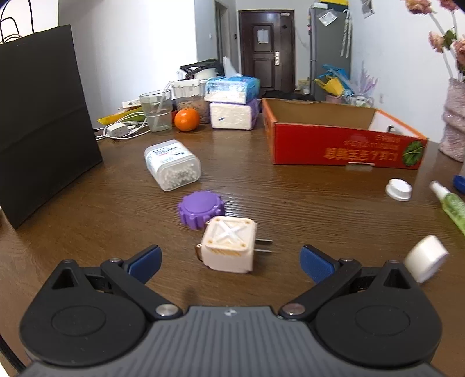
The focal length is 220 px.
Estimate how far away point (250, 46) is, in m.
3.834
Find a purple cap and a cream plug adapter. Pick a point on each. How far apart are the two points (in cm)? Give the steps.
Purple cap: at (200, 209), depth ≈ 23.5 cm
Cream plug adapter: at (228, 248), depth ≈ 17.1 cm
Difference across the image ≈ 4.1 cm
Depth difference = 23.5 − 17.1 = 6.4 cm
Distance = √(difference across the image² + depth difference²) = √(4.1² + 6.4²) = 7.6 cm
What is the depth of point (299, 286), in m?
0.169
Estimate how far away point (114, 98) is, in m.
2.882
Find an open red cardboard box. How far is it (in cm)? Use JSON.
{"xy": [343, 145], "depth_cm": 31.6}
